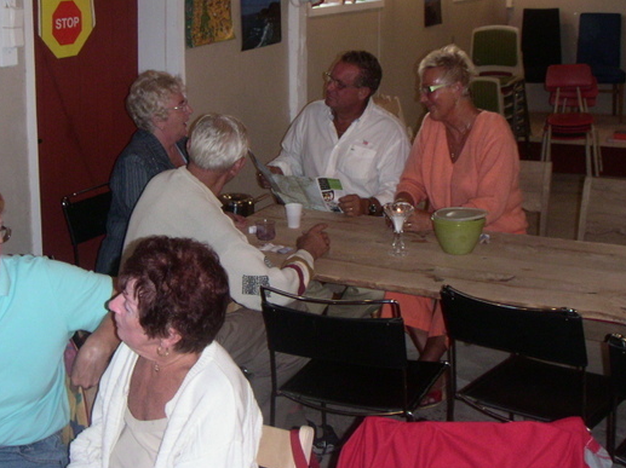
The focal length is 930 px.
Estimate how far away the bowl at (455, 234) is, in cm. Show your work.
Edges: (432, 223), (486, 223)
Physical size ≈ 18.4 cm
Apparent size = 486 - 432 = 54 px
Distance = focal length * physical size / apparent size = 930 * 18.4 / 54 = 316.9 cm
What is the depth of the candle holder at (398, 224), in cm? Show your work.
Edges: (404, 201), (393, 254)
Physical size ≈ 18.3 cm
Apparent size = sqrt((404 - 393)^2 + (254 - 201)^2) = 54 px
Distance = focal length * physical size / apparent size = 930 * 18.3 / 54 = 315.2 cm
